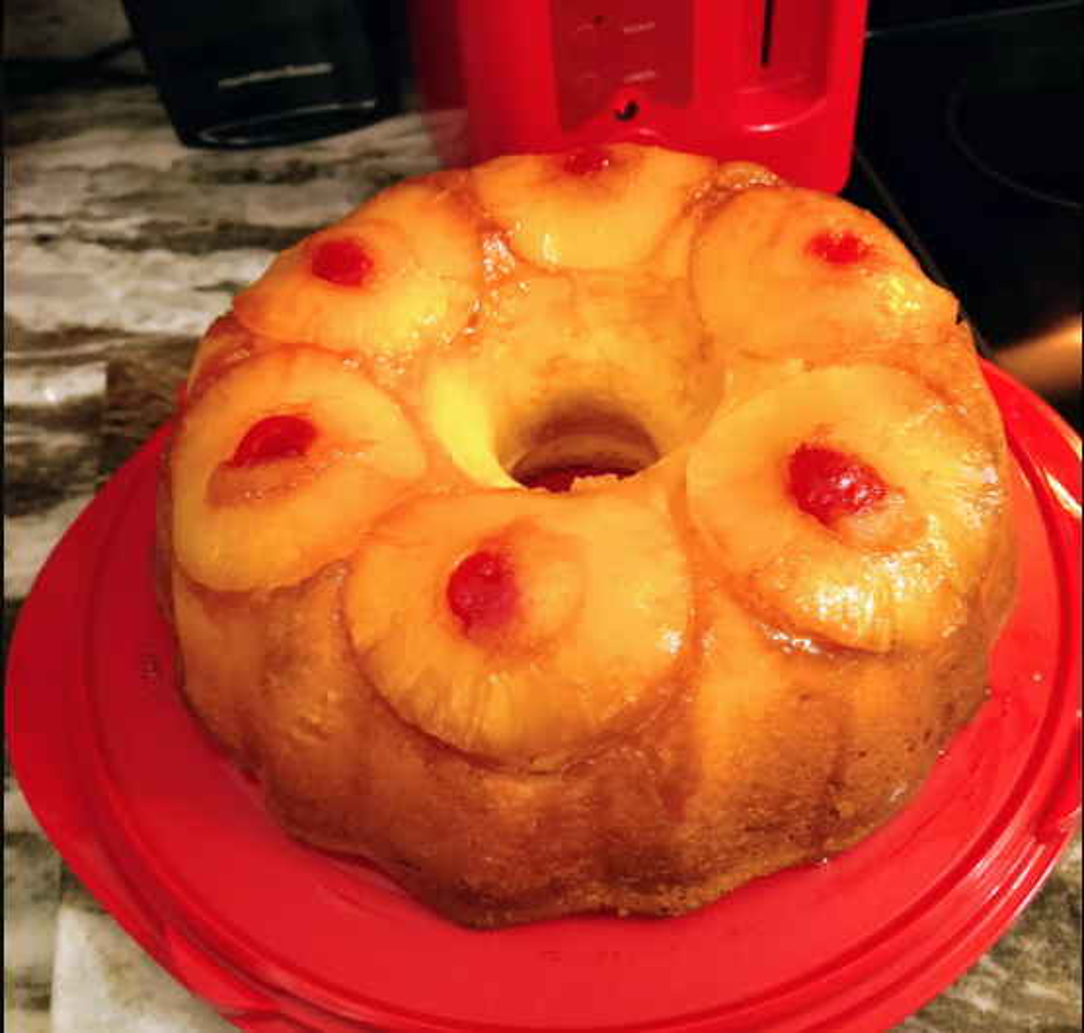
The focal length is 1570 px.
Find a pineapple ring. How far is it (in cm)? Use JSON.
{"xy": [552, 636], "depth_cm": 40.6}
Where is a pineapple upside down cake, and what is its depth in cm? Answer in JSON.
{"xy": [601, 591], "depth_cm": 41.2}
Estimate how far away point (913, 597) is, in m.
0.42
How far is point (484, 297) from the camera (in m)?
0.48
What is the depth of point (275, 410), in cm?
45.0
